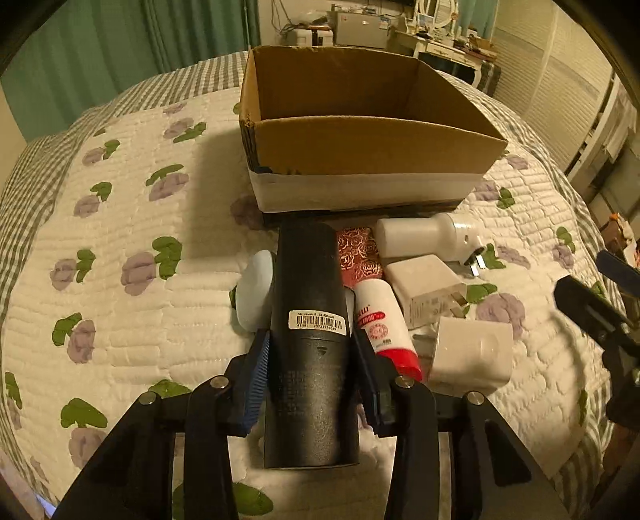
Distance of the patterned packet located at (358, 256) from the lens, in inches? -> 7.6 in
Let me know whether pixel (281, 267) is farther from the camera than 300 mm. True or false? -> False
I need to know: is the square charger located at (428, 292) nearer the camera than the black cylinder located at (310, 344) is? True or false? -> False
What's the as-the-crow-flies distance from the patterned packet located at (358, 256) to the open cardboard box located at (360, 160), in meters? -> 0.076 m
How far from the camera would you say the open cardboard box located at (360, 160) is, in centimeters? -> 14.7 cm
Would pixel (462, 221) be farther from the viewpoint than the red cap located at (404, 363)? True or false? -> True
